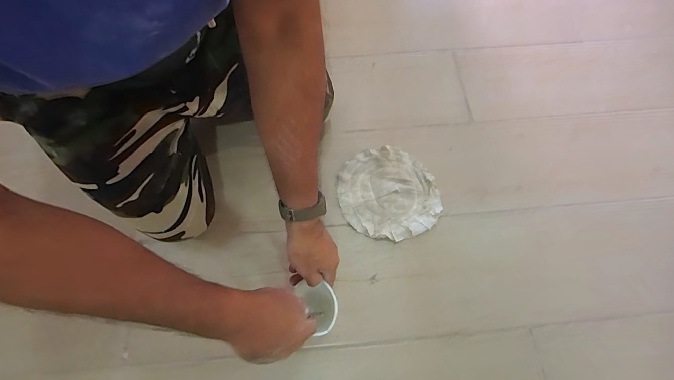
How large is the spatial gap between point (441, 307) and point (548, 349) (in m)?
0.193

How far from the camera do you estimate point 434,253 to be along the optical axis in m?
0.552

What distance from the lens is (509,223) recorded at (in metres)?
0.572

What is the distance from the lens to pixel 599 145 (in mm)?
697

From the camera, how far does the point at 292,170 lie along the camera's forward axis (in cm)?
34.3

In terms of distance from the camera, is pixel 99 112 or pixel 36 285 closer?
pixel 36 285

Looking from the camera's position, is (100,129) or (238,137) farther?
(238,137)

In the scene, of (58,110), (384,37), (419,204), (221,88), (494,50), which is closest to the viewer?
(58,110)

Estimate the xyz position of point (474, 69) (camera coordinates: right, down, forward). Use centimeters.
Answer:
(31.0, -27.1, 69.4)

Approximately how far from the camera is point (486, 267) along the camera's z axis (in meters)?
0.541

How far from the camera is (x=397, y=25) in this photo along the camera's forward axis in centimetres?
91.3

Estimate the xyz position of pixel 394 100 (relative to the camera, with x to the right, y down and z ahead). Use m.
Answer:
(0.124, -0.191, 0.658)

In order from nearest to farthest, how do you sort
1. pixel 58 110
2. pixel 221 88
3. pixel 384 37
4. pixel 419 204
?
pixel 58 110 < pixel 221 88 < pixel 419 204 < pixel 384 37

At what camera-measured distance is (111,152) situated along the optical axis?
396mm

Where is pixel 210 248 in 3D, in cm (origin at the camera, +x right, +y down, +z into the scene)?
(-22.7, 10.4, 54.9)

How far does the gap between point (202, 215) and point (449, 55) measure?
0.621 m

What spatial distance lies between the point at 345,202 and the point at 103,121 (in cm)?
37.7

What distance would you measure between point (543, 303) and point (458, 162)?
285mm

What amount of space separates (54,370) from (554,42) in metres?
1.149

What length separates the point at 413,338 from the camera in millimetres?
503

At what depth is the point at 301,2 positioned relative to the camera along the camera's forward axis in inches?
10.35

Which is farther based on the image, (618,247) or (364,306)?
(618,247)

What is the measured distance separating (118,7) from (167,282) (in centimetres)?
21.7
